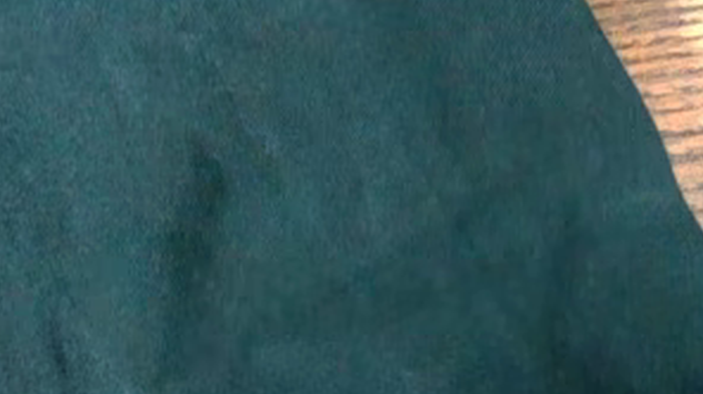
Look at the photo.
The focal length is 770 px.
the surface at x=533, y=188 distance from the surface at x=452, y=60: 2.2 centimetres.
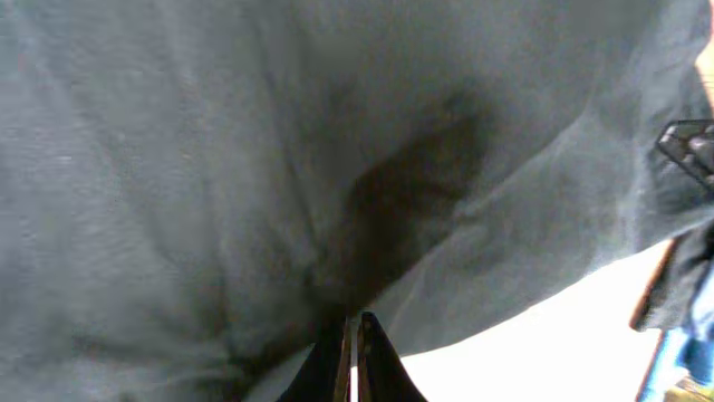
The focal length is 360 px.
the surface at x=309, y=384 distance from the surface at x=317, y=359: 0.9 centimetres.
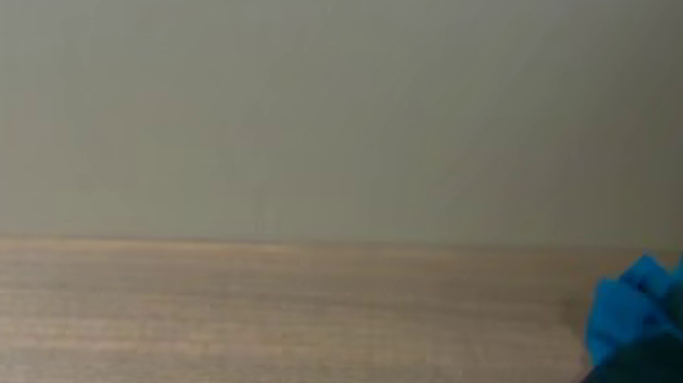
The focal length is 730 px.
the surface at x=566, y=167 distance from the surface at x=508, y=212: 5.8 centimetres.
